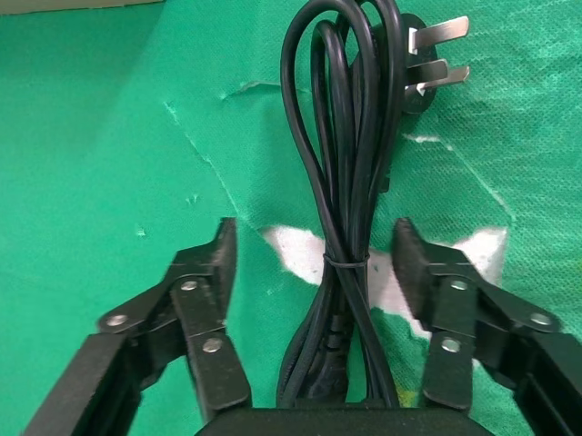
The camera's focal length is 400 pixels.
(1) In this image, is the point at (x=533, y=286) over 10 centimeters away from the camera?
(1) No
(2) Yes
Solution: (2)
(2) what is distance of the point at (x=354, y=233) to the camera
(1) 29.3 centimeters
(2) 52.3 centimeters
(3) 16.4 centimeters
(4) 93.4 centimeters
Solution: (3)
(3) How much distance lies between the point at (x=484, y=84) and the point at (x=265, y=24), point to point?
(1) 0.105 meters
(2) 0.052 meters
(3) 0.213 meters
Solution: (1)
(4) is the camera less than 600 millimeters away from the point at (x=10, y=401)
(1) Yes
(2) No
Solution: (1)
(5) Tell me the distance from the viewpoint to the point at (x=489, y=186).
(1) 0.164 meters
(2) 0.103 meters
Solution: (1)
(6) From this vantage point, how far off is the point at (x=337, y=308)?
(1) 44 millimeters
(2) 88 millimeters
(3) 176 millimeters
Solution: (3)
